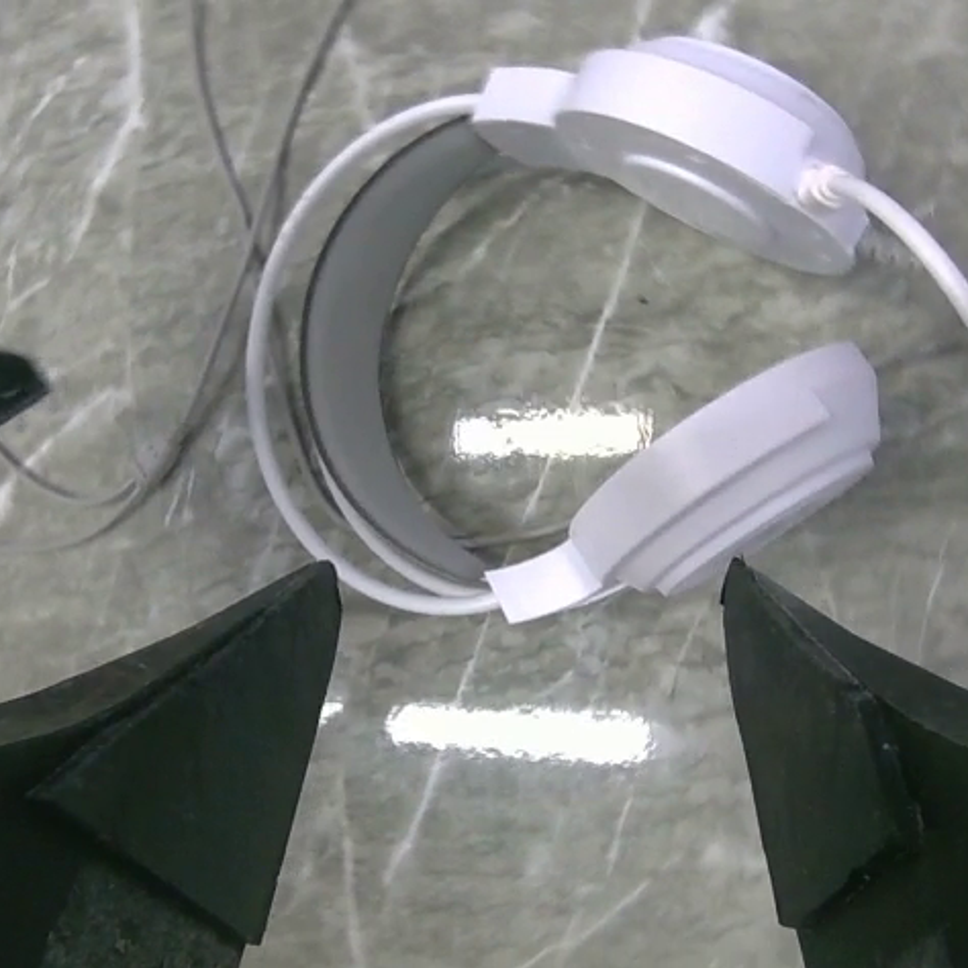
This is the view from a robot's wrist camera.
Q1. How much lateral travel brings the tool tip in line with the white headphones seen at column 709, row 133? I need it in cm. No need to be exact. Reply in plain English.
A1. Approximately 4 cm right.

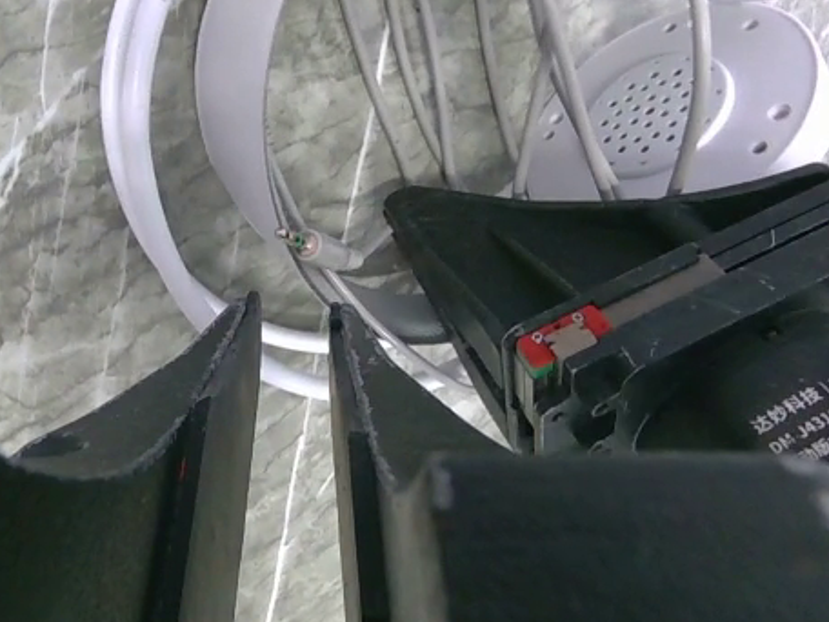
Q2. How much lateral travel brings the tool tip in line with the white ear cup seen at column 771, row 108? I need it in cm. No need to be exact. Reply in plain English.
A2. Approximately 14 cm right.

